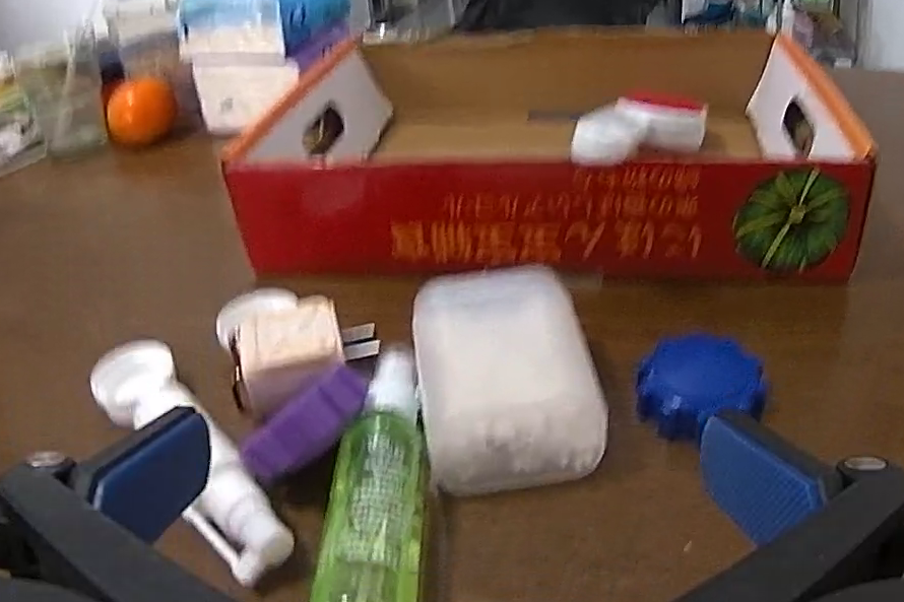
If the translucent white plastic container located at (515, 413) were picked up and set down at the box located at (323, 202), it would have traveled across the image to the left.
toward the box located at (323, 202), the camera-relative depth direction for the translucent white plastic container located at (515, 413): farther
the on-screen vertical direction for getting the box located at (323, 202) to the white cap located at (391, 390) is down
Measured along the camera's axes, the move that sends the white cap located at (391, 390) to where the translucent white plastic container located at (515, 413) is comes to 4.5 centimetres right, 0.3 centimetres down and 2.7 centimetres back.
